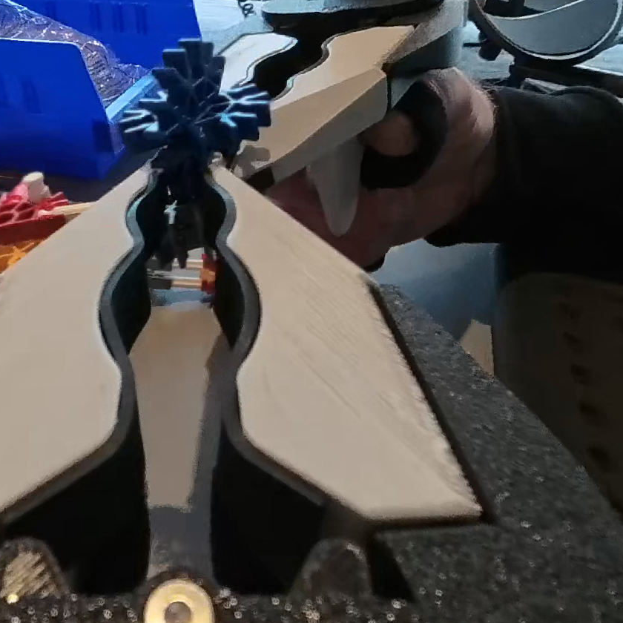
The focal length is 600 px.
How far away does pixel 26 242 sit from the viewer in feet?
0.472

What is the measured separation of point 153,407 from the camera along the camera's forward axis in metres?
0.260

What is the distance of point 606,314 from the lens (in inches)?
12.33

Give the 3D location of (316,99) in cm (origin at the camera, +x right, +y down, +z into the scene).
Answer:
(0.0, -6.0, 16.4)

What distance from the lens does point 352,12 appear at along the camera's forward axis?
0.216m

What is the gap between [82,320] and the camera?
0.084 meters

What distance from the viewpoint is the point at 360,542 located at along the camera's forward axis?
68mm

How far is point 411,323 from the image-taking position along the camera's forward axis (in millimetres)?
94

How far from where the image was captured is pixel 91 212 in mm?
106

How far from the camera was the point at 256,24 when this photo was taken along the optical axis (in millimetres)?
235
